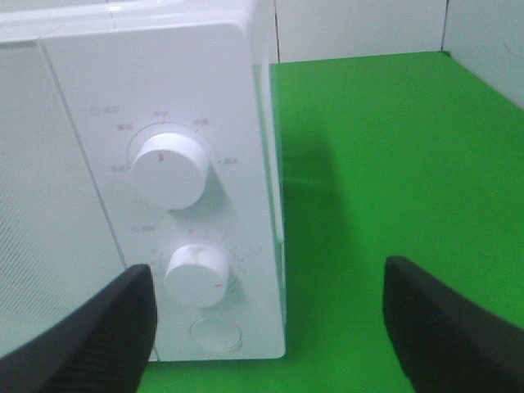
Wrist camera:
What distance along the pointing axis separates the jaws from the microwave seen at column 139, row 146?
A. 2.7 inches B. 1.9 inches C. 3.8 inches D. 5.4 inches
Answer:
C
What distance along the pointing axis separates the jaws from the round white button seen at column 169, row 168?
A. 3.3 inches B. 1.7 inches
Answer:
A
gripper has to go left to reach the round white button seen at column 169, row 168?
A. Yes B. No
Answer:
A
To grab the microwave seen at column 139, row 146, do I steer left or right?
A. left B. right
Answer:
A
